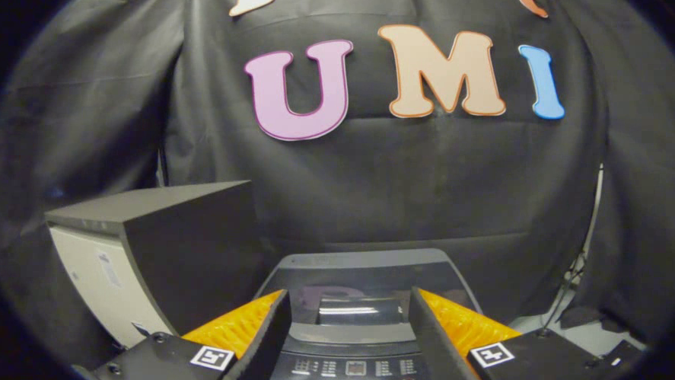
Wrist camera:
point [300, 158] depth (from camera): 0.657 metres
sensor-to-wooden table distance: wooden table not found
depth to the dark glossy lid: 0.427 metres
